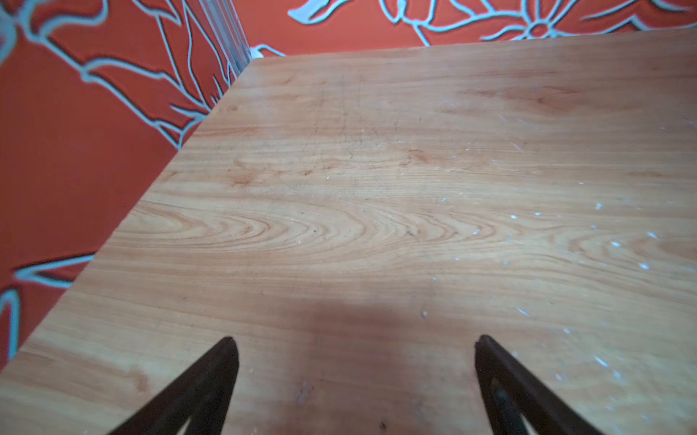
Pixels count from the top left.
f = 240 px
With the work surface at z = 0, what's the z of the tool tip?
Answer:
~6.7 centimetres
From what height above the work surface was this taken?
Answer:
~17.1 centimetres
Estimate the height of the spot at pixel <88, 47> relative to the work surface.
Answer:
~10.2 centimetres
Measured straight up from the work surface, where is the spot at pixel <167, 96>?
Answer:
~2.5 centimetres
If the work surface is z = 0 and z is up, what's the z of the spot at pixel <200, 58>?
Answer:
~3.3 centimetres
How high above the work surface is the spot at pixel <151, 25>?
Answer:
~9.2 centimetres
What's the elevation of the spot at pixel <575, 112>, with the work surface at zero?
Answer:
~0.0 centimetres
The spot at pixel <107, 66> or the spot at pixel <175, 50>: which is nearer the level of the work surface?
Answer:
the spot at pixel <175, 50>
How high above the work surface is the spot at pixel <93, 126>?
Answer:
~5.1 centimetres
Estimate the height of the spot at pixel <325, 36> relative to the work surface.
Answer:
~1.5 centimetres
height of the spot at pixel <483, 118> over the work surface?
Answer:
~0.0 centimetres
